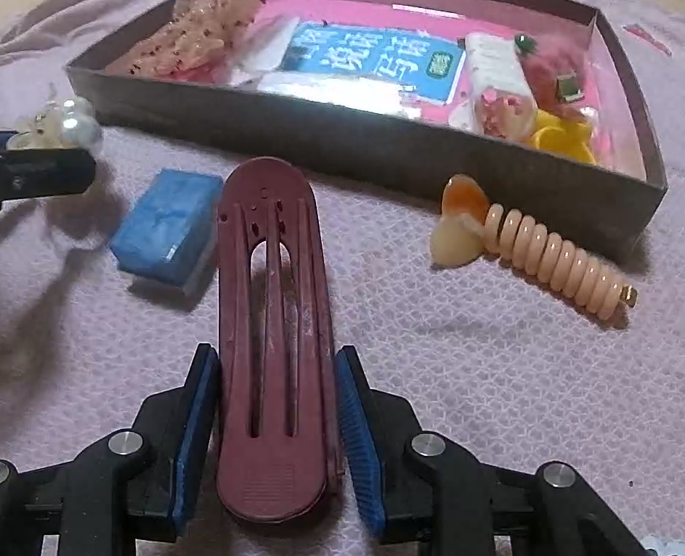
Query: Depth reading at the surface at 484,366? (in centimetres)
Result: 13.5
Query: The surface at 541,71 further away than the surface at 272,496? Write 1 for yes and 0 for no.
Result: 1
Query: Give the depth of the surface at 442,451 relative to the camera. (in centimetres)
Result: 7.8
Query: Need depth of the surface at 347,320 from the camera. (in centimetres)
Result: 14.5
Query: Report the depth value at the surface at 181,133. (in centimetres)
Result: 20.0
